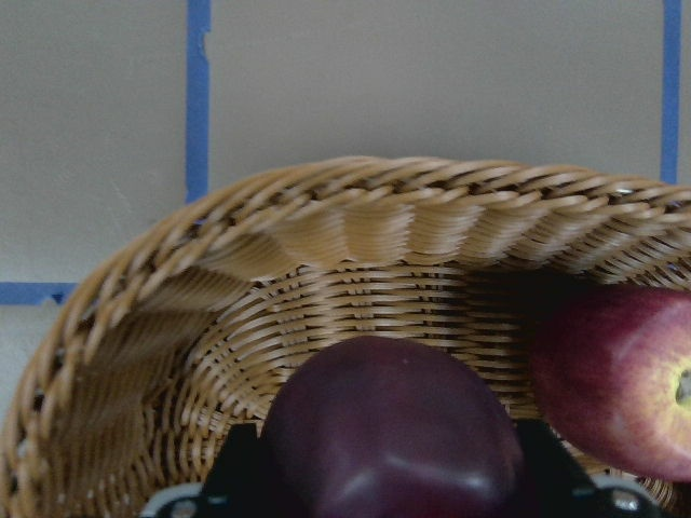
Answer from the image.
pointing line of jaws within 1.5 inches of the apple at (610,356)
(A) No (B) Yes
A
